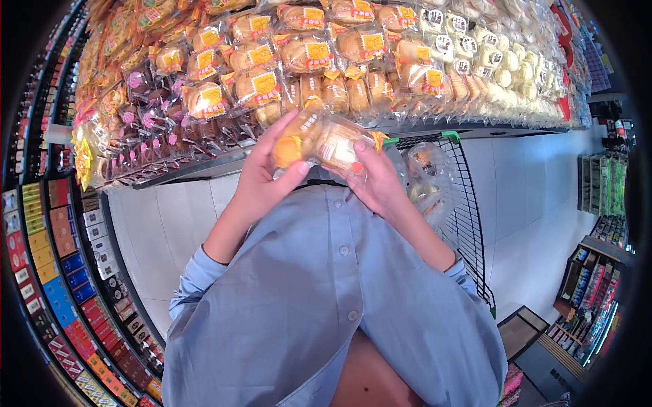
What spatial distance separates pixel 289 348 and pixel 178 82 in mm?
534

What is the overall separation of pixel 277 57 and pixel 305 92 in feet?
0.301

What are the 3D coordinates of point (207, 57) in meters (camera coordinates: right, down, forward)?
(-0.214, -0.262, 0.276)

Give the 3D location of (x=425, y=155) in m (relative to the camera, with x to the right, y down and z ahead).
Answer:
(0.436, -0.189, 0.802)

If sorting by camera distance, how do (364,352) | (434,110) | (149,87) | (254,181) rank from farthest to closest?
(434,110), (149,87), (254,181), (364,352)

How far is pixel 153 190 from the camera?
4.192ft

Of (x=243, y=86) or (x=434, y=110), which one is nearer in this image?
(x=243, y=86)

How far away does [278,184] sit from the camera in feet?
0.828

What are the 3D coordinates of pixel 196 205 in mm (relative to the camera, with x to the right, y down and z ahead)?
(-1018, 52, 1461)

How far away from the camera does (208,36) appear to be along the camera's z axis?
26.9 cm

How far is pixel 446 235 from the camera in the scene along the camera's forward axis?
0.851 m

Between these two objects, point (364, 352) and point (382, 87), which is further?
point (382, 87)

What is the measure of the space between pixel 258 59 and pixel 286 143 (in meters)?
0.212

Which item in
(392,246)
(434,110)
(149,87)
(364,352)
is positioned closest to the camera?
(364,352)

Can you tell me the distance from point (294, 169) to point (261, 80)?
0.602ft

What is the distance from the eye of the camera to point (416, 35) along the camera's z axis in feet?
1.106

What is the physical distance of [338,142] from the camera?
0.963 ft

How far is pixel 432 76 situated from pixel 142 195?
1.934m

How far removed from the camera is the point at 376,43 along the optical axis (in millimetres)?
288

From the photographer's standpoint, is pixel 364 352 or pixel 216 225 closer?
pixel 364 352

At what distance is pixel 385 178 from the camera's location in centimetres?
28.7

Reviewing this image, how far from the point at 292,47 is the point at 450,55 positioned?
343 mm

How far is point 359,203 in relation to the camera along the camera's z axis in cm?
34.0
